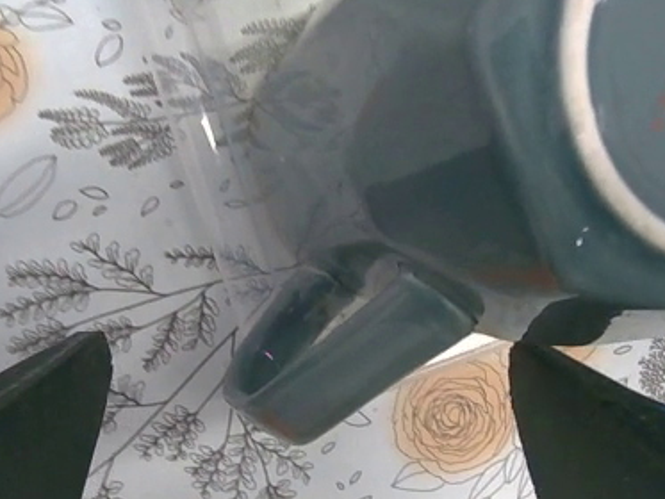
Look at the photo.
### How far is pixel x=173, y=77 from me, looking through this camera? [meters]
0.180

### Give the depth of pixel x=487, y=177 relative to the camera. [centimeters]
8.3

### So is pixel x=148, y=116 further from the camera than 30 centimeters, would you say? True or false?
False

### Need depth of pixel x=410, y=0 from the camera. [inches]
3.6

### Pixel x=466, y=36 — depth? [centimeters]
8.0

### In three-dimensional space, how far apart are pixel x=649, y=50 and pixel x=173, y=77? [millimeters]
128

